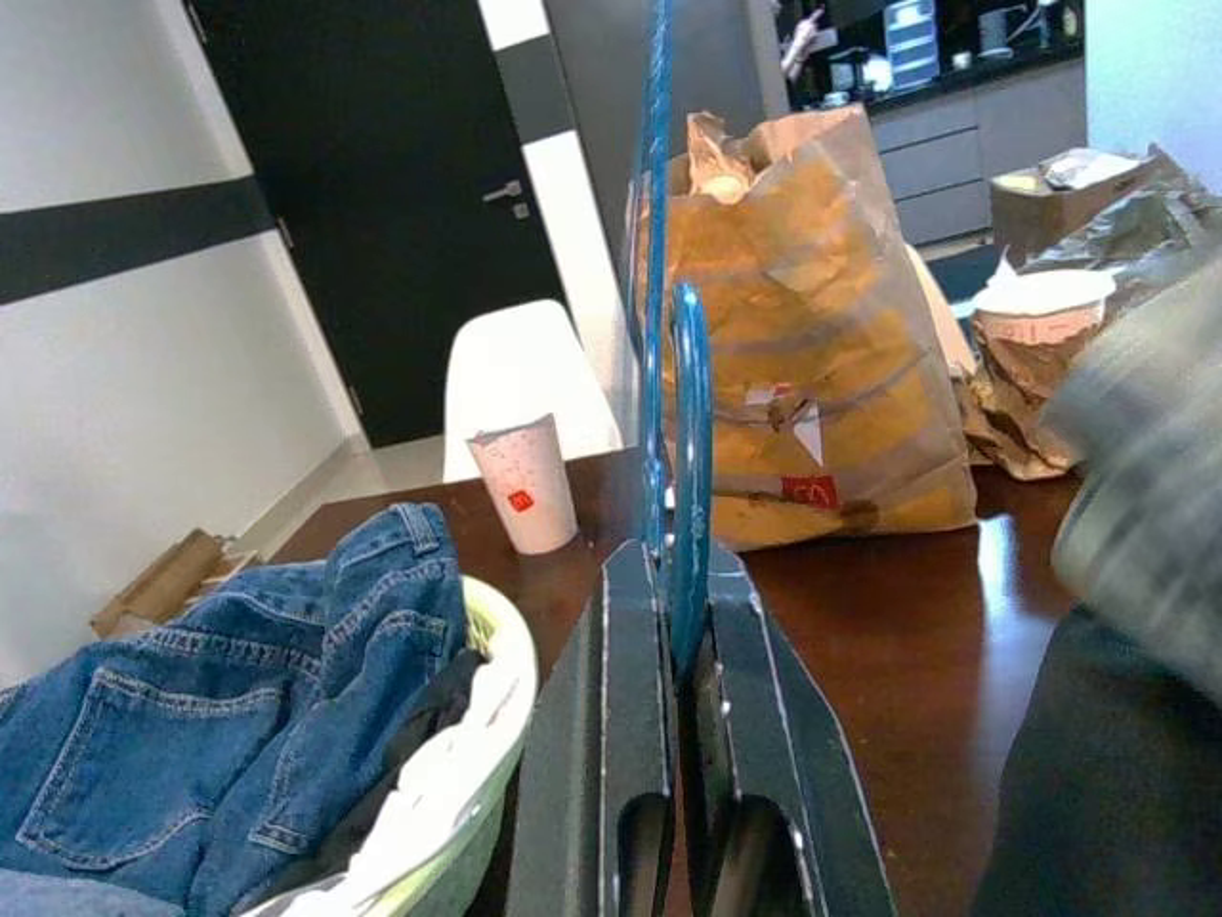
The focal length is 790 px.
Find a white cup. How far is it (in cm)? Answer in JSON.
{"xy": [520, 459], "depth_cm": 65.9}
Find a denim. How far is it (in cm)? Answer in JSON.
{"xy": [193, 753], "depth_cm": 40.5}
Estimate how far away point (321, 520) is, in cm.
87.1
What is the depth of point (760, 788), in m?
0.068
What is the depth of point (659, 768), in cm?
6.9
